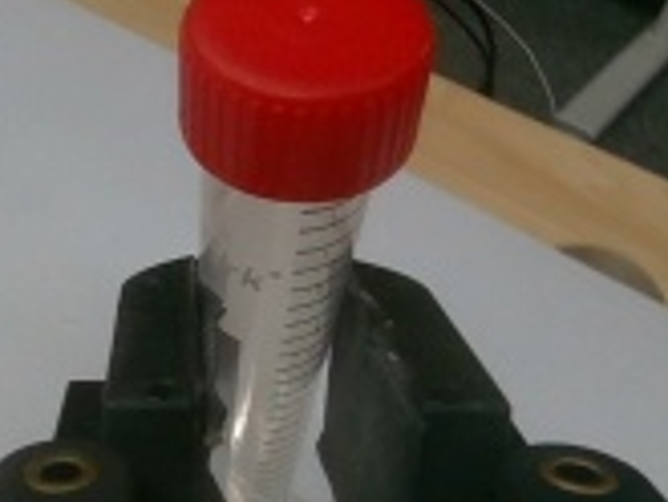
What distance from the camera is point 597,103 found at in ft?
4.843

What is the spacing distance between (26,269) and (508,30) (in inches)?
57.65

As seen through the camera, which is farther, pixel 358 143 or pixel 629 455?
pixel 629 455

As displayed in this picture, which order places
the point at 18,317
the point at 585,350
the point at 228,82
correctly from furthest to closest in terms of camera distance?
the point at 585,350 > the point at 18,317 > the point at 228,82

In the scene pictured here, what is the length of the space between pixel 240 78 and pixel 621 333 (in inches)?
11.66

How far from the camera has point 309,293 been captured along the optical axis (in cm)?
8.0

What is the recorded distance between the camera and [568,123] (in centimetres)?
143.3

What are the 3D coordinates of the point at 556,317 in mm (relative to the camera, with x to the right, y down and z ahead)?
(77, 24, 333)

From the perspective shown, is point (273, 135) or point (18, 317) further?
point (18, 317)

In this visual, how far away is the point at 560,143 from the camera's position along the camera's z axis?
437 millimetres

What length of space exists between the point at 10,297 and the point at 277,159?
26.2 cm

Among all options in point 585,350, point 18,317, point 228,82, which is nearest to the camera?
point 228,82

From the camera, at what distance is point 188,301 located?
88 millimetres

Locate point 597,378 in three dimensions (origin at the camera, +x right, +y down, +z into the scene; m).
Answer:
(0.087, 0.044, 0.316)

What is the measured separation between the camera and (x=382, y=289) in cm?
9.3

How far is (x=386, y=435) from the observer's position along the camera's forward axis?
0.080 meters

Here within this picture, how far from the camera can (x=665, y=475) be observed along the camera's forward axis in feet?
0.960

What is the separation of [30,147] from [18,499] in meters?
0.314

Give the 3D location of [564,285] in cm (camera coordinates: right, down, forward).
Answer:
(8.3, 1.3, 34.4)

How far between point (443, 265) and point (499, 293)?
23mm

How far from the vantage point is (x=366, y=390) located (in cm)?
8.5
